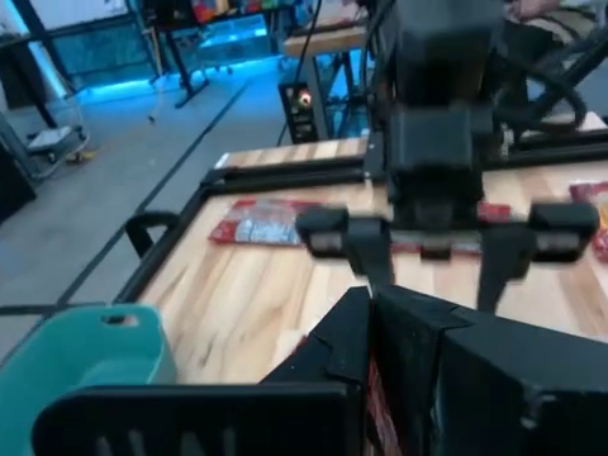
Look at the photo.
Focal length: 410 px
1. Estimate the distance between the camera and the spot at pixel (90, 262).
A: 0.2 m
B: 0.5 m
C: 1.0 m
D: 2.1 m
D: 2.1 m
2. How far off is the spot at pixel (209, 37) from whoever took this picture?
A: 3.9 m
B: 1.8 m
A: 3.9 m
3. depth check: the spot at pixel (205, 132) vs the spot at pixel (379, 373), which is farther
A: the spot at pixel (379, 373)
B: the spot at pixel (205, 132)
B: the spot at pixel (205, 132)
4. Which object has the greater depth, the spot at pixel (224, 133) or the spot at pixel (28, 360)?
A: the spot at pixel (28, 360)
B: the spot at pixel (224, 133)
B: the spot at pixel (224, 133)
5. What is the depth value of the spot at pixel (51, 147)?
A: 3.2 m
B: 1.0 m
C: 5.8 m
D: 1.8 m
A: 3.2 m
